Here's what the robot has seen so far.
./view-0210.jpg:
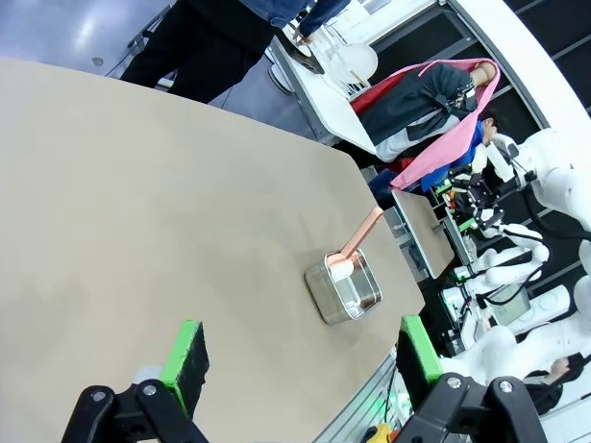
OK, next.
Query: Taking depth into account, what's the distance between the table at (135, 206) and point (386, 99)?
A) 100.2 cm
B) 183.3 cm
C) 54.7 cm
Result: B)
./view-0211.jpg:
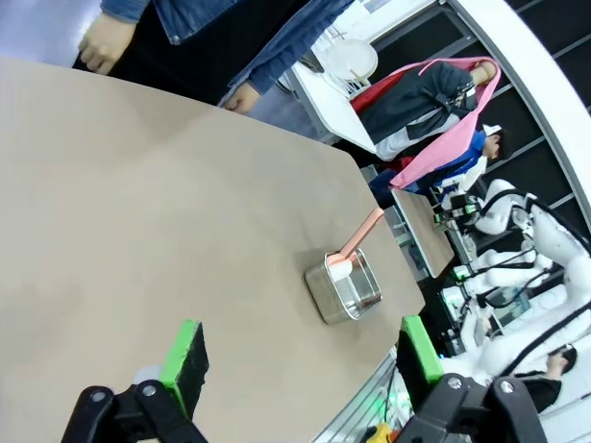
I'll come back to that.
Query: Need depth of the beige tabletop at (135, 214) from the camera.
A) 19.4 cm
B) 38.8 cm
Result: B)
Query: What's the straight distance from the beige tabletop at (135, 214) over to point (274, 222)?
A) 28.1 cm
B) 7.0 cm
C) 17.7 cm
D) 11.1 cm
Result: A)
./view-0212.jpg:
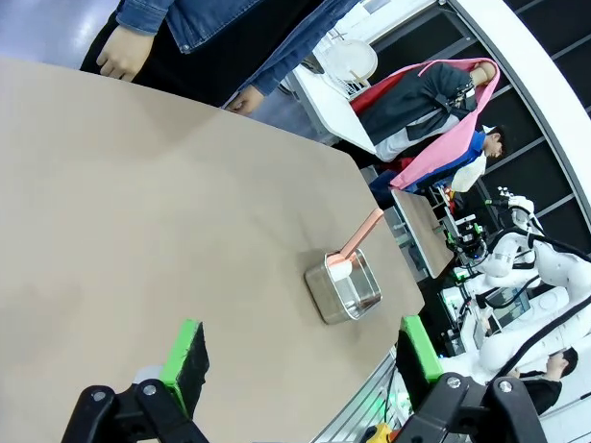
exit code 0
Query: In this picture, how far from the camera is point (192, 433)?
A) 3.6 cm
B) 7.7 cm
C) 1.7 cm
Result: B)
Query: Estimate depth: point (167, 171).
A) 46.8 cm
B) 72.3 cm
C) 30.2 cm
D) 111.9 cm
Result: A)
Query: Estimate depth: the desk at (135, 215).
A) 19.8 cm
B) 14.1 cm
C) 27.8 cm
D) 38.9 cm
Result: D)
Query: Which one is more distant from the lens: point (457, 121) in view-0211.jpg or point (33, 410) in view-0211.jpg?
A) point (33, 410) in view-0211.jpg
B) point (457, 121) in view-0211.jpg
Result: B)
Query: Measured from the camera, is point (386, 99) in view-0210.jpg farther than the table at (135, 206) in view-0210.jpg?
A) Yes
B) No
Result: A)
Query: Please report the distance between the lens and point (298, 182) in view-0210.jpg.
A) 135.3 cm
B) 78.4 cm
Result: B)
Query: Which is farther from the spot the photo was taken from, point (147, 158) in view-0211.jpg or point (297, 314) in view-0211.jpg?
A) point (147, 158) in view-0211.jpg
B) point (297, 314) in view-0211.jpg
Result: B)
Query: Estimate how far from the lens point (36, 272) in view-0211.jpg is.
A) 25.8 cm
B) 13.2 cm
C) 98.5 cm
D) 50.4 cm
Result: A)
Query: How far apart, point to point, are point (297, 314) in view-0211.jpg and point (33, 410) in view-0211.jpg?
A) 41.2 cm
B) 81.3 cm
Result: A)
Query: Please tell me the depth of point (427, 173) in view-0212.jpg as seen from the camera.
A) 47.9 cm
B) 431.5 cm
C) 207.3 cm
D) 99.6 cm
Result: C)
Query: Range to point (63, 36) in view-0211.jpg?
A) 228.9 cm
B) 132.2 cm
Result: B)
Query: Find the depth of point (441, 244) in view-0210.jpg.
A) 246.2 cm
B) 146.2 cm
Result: A)
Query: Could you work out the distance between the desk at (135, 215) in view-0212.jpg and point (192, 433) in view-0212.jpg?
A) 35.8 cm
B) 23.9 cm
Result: A)
